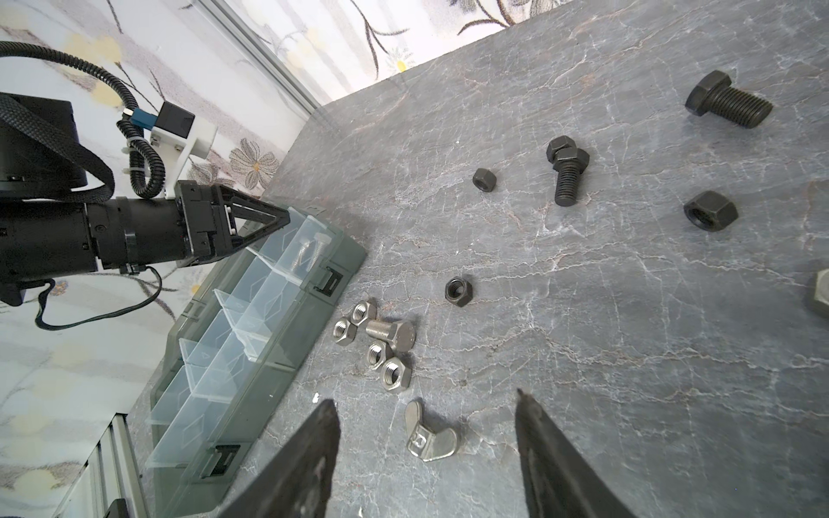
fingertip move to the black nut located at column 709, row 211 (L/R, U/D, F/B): Right by 163 mm, up by 31 mm and forward by 93 mm.
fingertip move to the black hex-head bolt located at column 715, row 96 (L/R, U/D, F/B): Right by 196 mm, up by 85 mm and forward by 154 mm.
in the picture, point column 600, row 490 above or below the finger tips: Below.
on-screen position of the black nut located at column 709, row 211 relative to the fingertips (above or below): Above.
